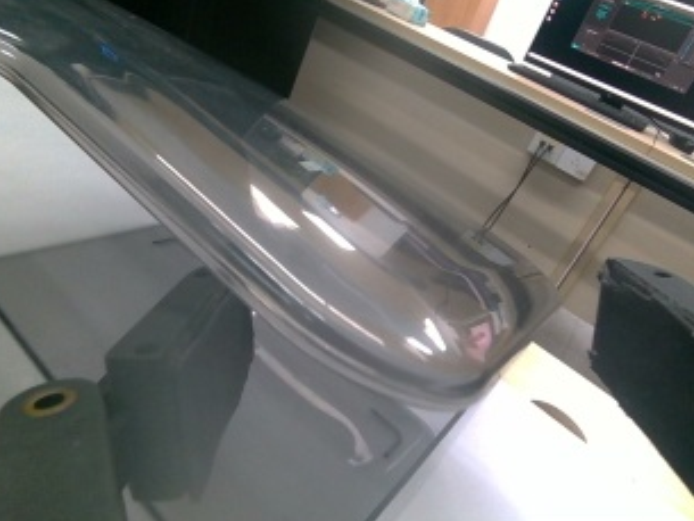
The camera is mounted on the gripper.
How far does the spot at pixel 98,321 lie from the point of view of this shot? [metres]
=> Seen from the camera, the spot at pixel 98,321 lies at a depth of 0.249 metres.
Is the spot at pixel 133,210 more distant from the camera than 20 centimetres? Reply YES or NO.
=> YES
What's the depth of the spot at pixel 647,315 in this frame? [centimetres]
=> The spot at pixel 647,315 is at a depth of 7.8 centimetres.
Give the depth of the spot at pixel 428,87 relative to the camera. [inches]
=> The spot at pixel 428,87 lies at roughly 55.6 inches from the camera.
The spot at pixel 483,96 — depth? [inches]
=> Along the camera's viewing axis, the spot at pixel 483,96 is 38.4 inches out.
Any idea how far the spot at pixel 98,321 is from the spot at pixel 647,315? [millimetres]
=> The straight-line distance between the spot at pixel 98,321 and the spot at pixel 647,315 is 241 millimetres.
